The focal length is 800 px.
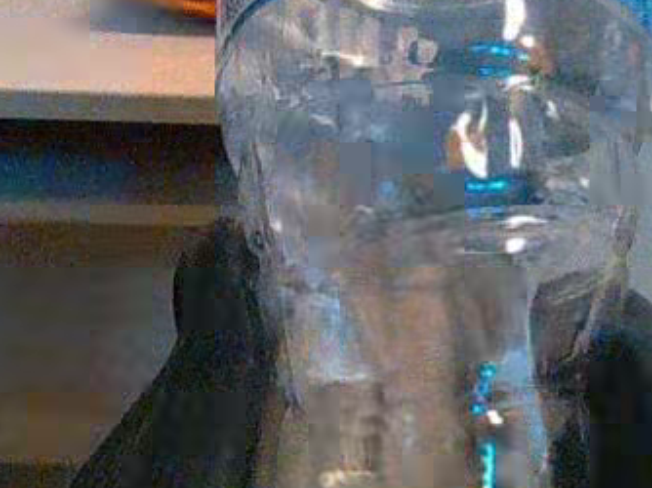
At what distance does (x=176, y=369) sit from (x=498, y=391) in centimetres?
3.1

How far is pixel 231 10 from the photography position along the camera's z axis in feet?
0.290

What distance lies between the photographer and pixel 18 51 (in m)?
0.318

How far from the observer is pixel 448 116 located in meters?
0.077

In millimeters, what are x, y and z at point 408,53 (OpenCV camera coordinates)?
(8, -19, 78)

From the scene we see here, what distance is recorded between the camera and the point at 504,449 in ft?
0.254

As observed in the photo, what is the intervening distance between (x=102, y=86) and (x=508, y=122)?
0.245 m

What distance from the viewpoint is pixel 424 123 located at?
0.077 m

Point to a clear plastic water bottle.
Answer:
(436, 215)

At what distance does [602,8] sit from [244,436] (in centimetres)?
5.4

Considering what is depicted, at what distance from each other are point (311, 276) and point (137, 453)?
0.026m

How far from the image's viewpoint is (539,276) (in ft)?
0.254

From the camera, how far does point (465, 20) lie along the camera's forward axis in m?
0.076

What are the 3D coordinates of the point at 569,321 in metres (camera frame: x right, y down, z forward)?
(0.024, 0.008, 0.078)

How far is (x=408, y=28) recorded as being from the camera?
0.254ft

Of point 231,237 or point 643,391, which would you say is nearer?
point 643,391
